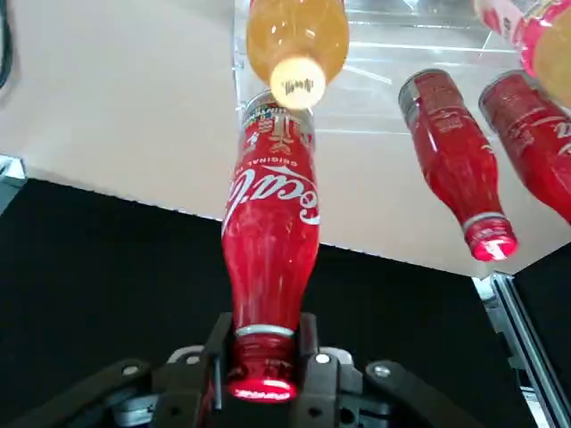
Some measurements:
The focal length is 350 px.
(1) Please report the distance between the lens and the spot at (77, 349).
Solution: Approximately 53.2 centimeters.
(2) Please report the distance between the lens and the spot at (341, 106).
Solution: Approximately 35.1 centimeters.
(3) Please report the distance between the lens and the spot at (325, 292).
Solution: Approximately 73.3 centimeters.
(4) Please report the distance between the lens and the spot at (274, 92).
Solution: Approximately 18.0 centimeters.
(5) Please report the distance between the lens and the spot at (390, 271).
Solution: Approximately 82.7 centimeters.
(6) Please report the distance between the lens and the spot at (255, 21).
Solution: Approximately 20.7 centimeters.
